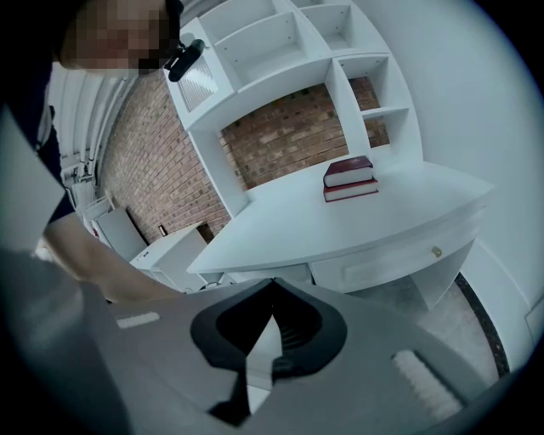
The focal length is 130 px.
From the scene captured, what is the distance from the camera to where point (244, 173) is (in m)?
0.858

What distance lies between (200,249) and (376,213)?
47.11 inches

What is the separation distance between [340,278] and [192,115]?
81.0cm

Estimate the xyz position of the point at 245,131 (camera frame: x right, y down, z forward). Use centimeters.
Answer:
(-18.5, -53.9, 72.1)

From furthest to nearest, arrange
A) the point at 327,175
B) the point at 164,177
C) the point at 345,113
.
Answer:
the point at 164,177, the point at 345,113, the point at 327,175

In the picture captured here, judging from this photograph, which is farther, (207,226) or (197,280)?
(207,226)

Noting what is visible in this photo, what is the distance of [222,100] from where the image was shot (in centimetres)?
39.7

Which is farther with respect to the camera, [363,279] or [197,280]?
[197,280]

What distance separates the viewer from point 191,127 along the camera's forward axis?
475 mm

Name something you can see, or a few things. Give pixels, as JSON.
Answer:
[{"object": "knob", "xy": [436, 252]}]

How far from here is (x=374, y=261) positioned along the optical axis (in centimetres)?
21.9

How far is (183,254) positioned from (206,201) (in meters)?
0.470

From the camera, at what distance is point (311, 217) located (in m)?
0.362

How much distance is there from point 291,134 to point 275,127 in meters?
0.102

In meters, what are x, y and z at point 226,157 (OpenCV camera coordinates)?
(-0.299, -0.366, 0.737)

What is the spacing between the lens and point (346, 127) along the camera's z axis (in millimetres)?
512

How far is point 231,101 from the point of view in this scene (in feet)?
1.410

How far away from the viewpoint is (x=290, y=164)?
0.778 meters
